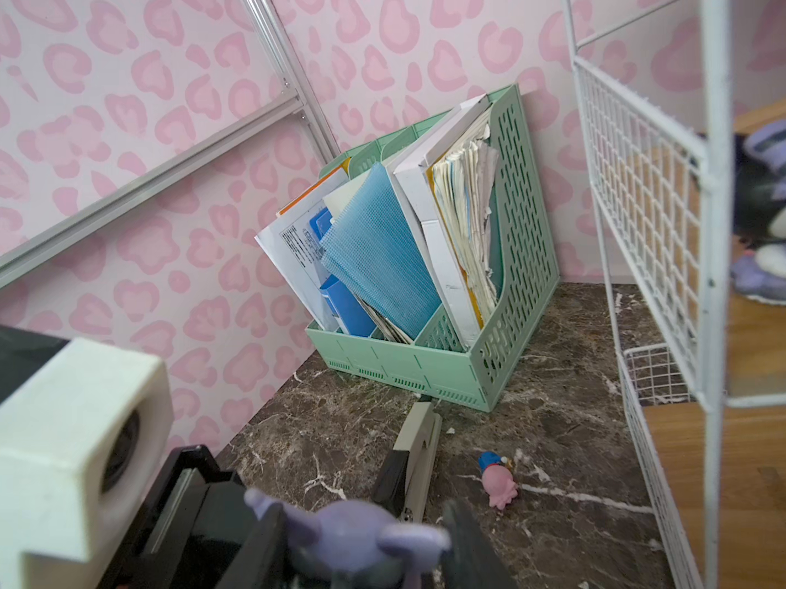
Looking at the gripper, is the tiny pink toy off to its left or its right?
Right

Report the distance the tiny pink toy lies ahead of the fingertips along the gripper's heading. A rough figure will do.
19 cm

